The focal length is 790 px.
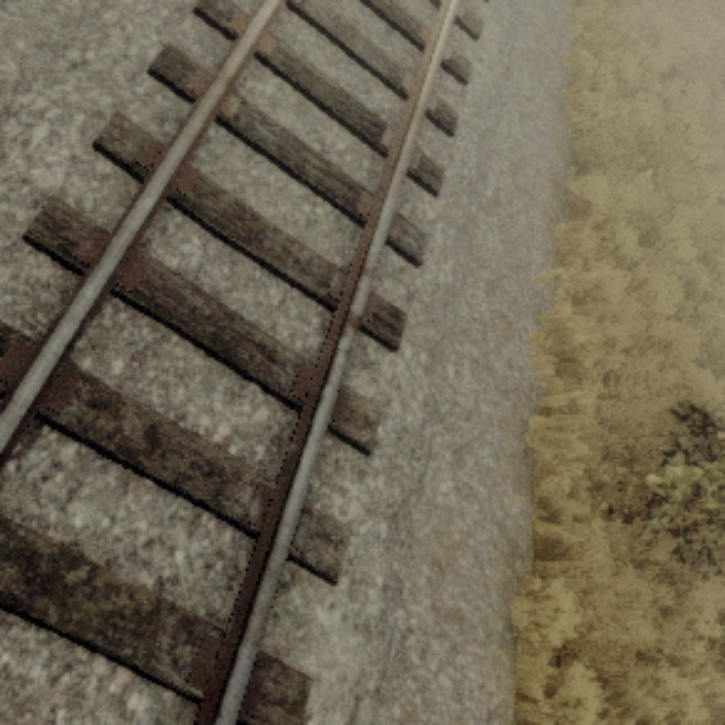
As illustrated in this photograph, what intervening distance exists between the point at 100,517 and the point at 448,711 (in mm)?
2466

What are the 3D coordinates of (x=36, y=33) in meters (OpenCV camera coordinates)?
(-2.29, -2.25, 5.65)

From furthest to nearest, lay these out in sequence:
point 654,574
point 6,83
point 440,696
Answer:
point 654,574 > point 6,83 > point 440,696

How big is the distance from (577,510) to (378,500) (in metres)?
2.47

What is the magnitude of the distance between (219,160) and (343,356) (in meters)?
1.79

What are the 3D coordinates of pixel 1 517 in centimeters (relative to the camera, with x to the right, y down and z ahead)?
(-171, 74, 353)

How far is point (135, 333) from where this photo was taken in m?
4.63

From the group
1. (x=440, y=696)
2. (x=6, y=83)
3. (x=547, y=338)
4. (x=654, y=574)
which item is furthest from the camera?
(x=547, y=338)

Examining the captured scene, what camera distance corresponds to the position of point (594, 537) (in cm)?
680

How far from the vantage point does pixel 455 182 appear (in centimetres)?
766

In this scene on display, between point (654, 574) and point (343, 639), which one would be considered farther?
point (654, 574)

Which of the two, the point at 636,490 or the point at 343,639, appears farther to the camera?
the point at 636,490

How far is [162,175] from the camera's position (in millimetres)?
5103

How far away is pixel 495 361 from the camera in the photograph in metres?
6.89

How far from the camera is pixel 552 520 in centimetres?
695

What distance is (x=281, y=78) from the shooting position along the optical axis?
6.85 m

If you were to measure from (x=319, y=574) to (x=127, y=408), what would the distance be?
1.44 meters

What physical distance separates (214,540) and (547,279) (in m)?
5.18

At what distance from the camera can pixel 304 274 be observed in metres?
5.70

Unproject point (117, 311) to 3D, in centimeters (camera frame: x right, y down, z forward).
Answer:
(-146, -28, 463)

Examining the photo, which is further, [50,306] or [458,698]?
[458,698]

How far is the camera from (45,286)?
4.43m

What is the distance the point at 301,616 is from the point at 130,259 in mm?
2363
